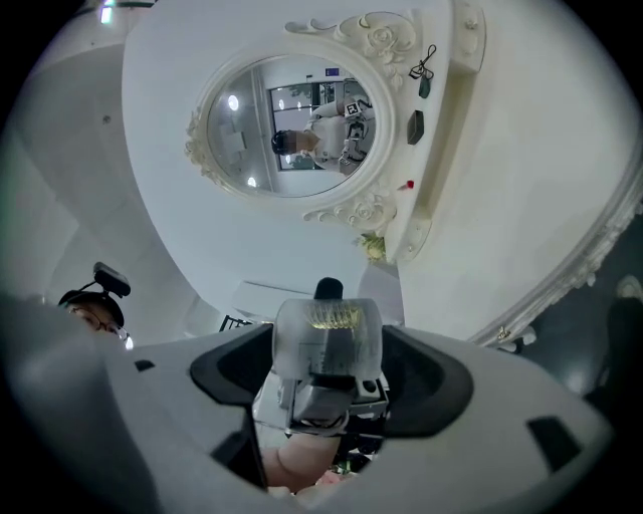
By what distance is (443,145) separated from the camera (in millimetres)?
281

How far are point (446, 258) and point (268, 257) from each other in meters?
0.849

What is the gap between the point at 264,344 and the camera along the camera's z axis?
75 mm

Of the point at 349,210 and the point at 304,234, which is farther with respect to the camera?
the point at 304,234

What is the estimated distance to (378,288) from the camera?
80.1 centimetres

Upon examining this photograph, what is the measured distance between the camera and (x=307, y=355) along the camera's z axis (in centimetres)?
8.0

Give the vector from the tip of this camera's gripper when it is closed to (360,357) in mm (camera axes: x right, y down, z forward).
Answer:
(29, 10, -27)

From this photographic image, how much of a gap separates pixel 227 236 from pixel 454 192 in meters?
1.016

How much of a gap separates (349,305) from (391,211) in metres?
0.449

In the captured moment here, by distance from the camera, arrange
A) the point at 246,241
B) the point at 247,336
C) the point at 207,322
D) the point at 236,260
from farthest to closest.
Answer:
the point at 207,322 → the point at 236,260 → the point at 246,241 → the point at 247,336

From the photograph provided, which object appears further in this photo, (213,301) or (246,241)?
(213,301)

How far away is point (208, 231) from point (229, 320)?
3.082 m

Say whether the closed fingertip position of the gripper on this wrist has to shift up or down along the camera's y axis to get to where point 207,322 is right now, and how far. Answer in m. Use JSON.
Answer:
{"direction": "down", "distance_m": 1.607}

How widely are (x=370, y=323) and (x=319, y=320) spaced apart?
31mm

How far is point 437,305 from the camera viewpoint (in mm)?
301

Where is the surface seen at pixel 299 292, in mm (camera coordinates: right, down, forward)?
(-188, 310, 1163)

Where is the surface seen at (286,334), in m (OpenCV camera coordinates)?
(-0.023, 0.050, 0.085)

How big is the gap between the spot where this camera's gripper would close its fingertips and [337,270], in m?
0.753

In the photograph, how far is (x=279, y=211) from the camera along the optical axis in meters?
0.552

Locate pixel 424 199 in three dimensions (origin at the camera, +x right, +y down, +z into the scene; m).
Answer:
(0.303, -0.163, 0.395)

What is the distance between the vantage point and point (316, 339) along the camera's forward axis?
83 mm

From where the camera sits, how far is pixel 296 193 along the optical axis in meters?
0.533

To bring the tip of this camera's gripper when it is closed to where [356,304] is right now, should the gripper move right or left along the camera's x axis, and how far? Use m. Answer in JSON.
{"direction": "right", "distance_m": 0.027}

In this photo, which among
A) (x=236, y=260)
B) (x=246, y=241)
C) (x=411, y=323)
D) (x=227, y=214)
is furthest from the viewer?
(x=236, y=260)

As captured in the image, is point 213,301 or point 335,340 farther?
point 213,301

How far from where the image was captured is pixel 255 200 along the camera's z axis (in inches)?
20.78

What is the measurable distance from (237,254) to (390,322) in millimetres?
1187
